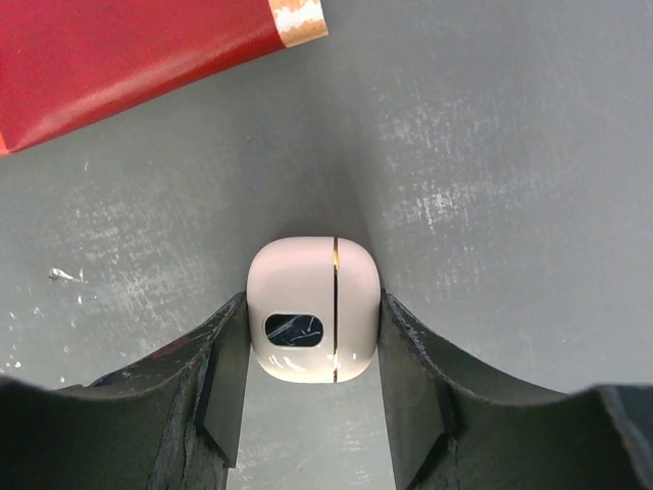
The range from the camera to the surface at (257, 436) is eighteen centimetres.
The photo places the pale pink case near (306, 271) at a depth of twelve centimetres.
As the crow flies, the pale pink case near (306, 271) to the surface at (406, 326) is three centimetres.
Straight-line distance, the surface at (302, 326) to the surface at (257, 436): eight centimetres.
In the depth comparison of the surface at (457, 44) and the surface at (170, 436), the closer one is the surface at (170, 436).
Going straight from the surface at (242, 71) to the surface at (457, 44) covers seven centimetres.
